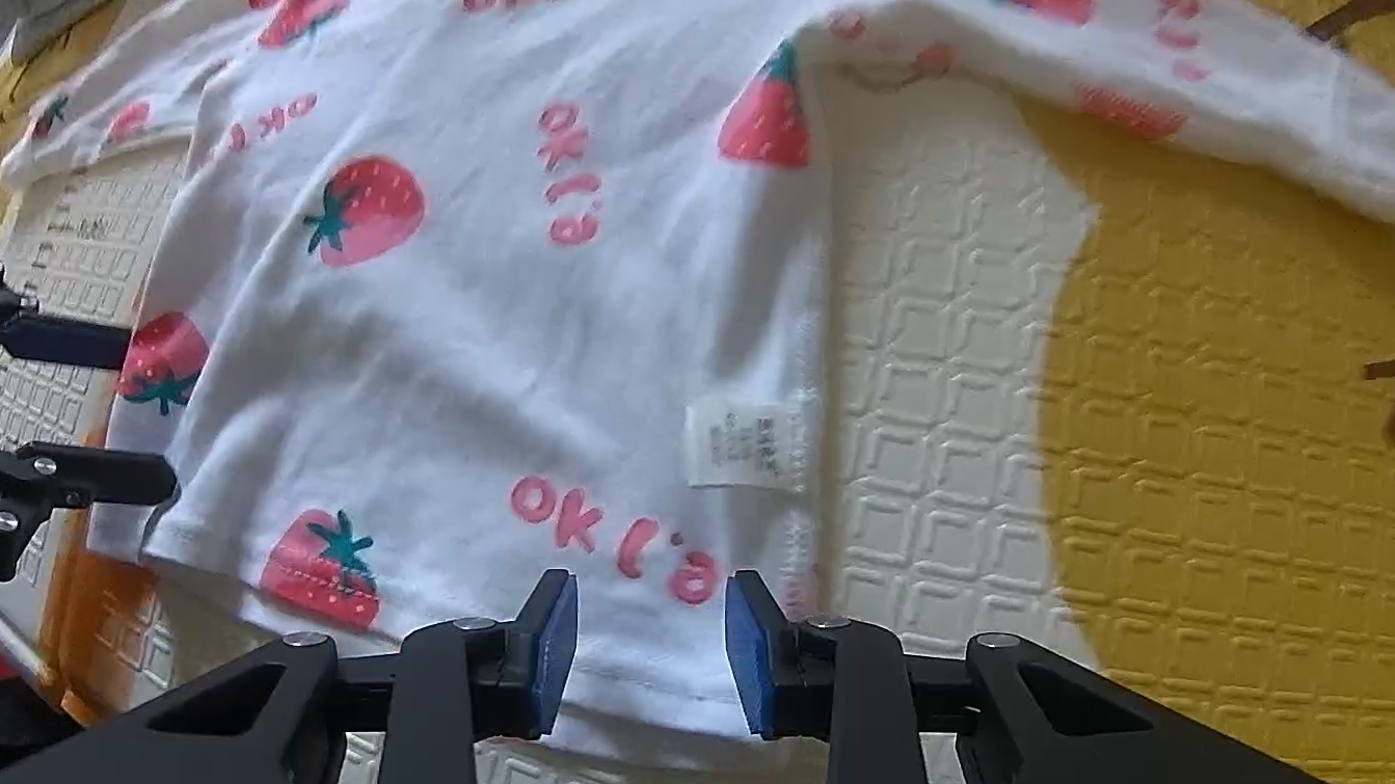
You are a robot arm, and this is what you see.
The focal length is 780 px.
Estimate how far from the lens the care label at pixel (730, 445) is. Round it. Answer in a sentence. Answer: The image puts the care label at pixel (730, 445) at a depth of 0.18 m.
